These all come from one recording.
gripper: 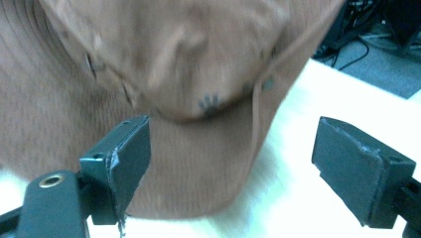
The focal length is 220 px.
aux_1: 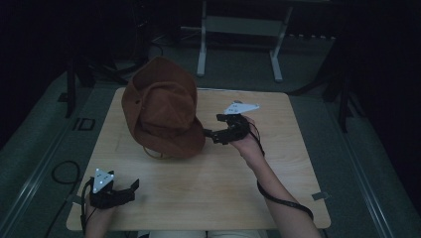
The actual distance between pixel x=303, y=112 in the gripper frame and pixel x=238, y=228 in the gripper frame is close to 20.3 centimeters.
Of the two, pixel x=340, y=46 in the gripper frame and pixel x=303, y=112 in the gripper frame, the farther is pixel x=340, y=46 in the gripper frame.
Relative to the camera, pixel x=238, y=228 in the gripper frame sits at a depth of 23.1 centimeters.
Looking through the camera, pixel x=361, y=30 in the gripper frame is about 152.0 centimeters away.
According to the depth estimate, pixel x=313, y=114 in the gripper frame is 33.3 centimeters from the camera.
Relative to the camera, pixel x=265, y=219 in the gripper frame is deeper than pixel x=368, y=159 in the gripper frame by 16.5 centimeters.
